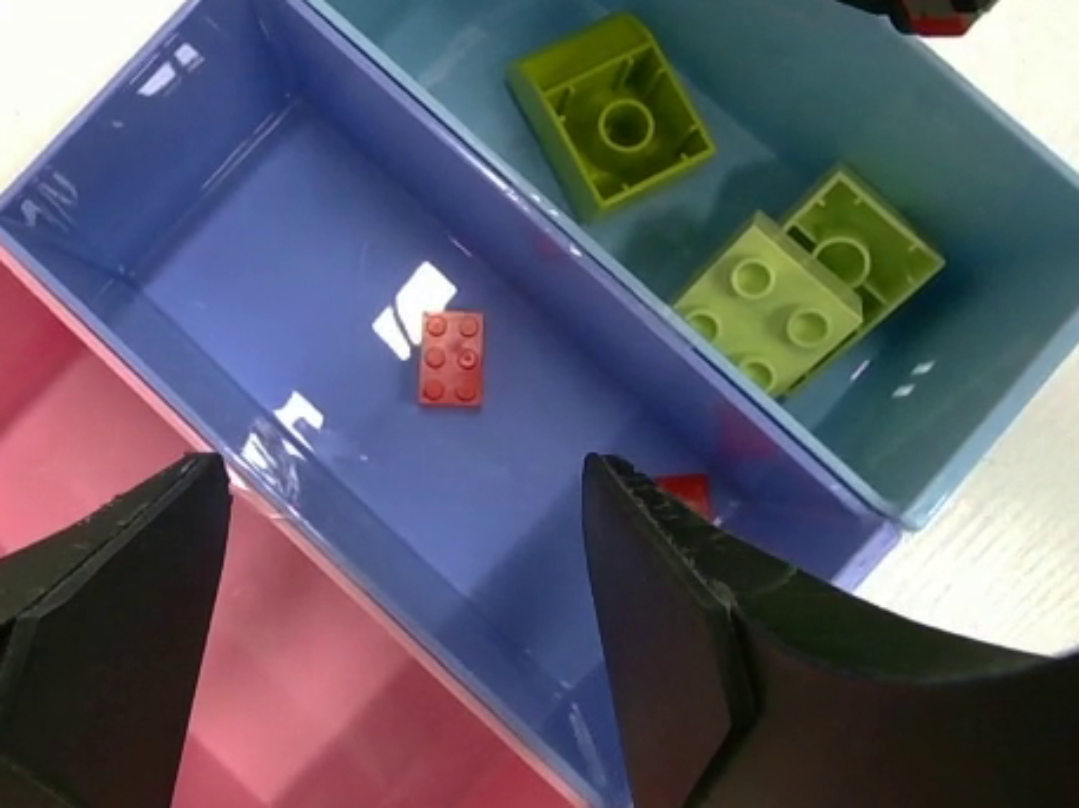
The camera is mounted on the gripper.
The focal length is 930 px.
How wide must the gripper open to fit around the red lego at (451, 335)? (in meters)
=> 0.015 meters
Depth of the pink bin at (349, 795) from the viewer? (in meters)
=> 0.230 meters
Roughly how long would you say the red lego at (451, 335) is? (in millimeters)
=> 23 millimeters
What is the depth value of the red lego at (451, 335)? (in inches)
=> 9.0 inches
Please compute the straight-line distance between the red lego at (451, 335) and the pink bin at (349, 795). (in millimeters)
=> 118 millimeters
